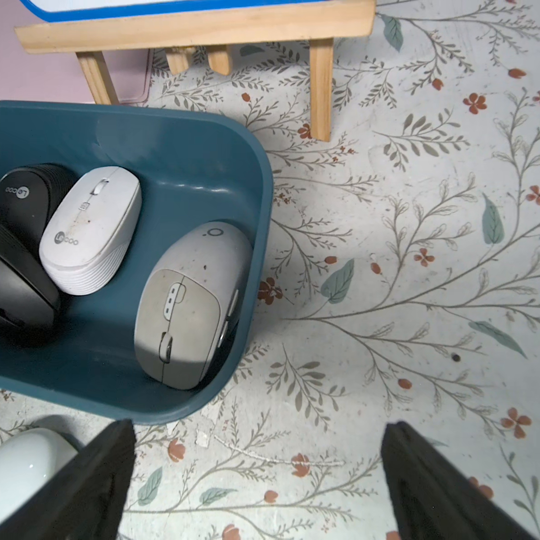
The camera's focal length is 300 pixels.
From the viewpoint of this photo, the grey-beige oval mouse is 180 mm away.
To reach the grey-beige oval mouse, the hand has to go left.
